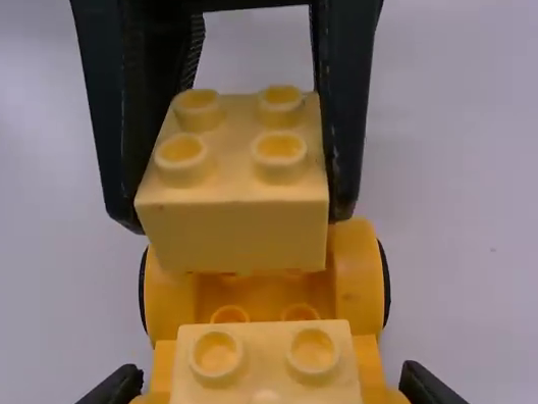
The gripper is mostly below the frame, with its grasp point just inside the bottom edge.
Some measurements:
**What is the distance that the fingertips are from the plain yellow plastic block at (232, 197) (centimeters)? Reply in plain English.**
The plain yellow plastic block at (232, 197) sits 5.1 cm from the gripper's fingertips.

